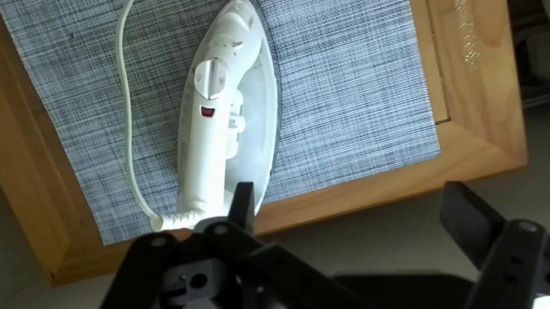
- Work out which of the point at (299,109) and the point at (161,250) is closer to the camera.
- the point at (161,250)
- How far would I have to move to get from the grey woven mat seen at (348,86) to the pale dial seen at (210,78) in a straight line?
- 18.0 cm
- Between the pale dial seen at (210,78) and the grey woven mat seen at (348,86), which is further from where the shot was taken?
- the grey woven mat
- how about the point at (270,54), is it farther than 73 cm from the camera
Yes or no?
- no
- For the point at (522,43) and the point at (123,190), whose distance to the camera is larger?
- the point at (522,43)
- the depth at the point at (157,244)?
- 10.6 cm
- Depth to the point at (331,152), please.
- 42.4 cm
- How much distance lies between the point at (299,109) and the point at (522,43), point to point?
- 68.2 cm
